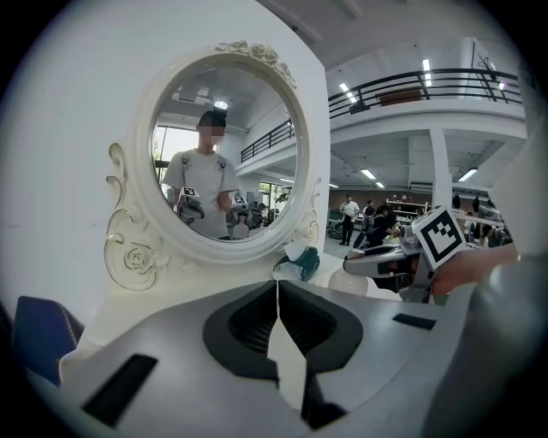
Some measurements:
how far away is pixel 323,260 from the camera in this shot
I need it in metres.
=> 0.48 m.
how much farther is pixel 347,166 compared to pixel 378,163
I need it in metres.
=> 0.69 m.
How far do you reckon pixel 377,156 is from pixel 356,153, in metres?
=> 0.56 m.
Quick one: depth of pixel 305,202, in metres?
=> 0.44 m.
What is the distance between the camera and pixel 255,286, in metres?
=> 0.09 m.
At what distance from the camera does pixel 377,156 appear, in metres?
=> 2.58 m.
